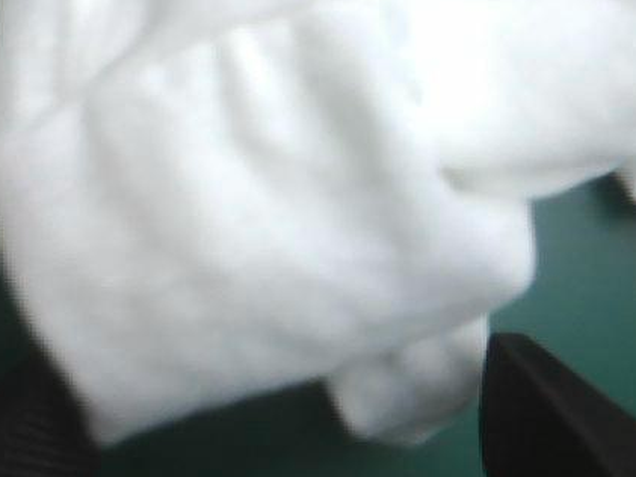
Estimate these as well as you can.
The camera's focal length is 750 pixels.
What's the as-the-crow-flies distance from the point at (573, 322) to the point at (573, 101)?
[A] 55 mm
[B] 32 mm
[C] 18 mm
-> A
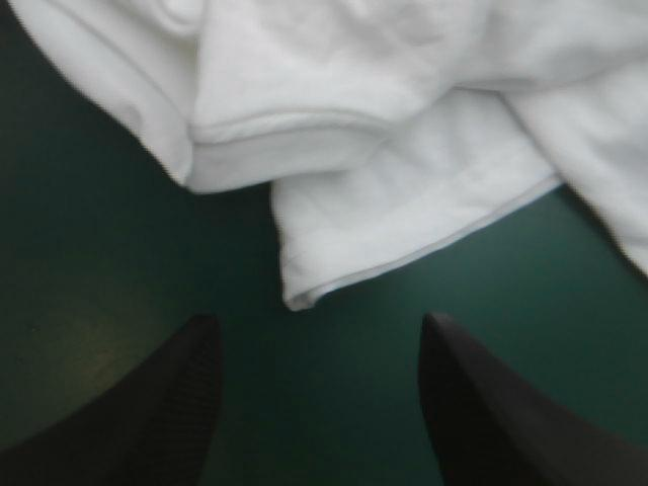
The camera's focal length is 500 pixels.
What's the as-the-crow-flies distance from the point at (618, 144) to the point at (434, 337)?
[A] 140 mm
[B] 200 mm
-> A
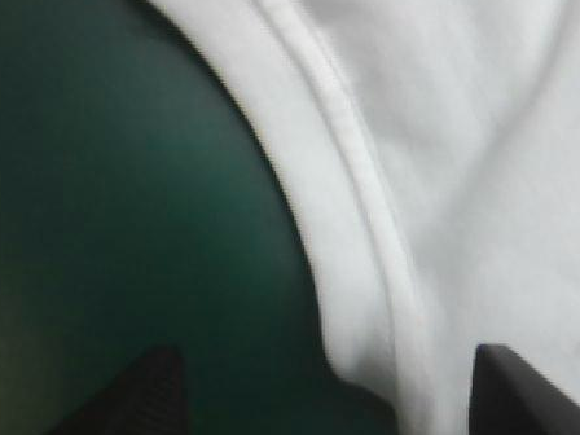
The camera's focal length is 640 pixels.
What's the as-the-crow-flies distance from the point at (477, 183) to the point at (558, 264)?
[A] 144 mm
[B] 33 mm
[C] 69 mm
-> B
